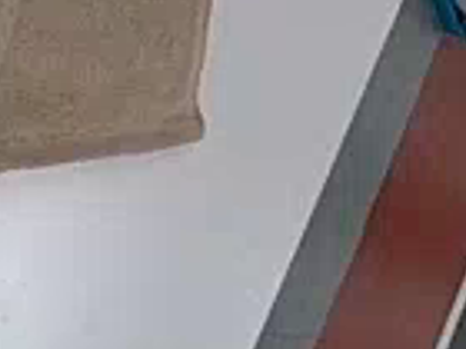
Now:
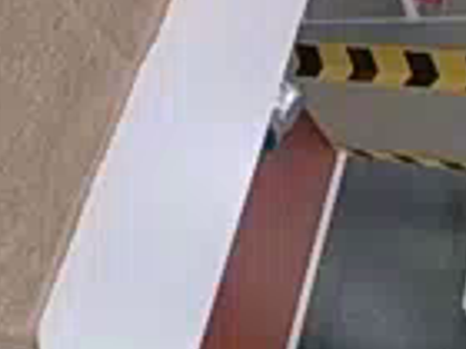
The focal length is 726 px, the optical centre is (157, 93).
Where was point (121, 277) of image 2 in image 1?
[181, 196]
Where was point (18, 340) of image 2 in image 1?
moved
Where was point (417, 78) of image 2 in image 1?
out of view
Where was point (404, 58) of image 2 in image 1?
out of view
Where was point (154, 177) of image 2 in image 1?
[224, 94]
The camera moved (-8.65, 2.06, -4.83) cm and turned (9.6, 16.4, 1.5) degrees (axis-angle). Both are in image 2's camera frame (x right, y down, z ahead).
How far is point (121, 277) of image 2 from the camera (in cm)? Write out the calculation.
Match in image 1: (181, 196)
Lens distortion: small
With the camera's turn undone = (181, 196) rotated by (-9.6, -16.4, -1.5) degrees = (-30, 333)
Parallax in x = -30 - 121 = -151 px
Pixels from centre = -30 - 157 = -187 px
Depth = (focal length × move right - pixels from centre × move ahead) / parallax = (726 × (-8.65) - (-187) × (-4.83)) / (-151) = (-6279.9 - 903.21) / (-151) = -7183.11 / (-151) = 47.6 cm
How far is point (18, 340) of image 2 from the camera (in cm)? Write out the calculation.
Match in image 1: it moved, so can't triangulate
Depth ≈ 38.8 cm
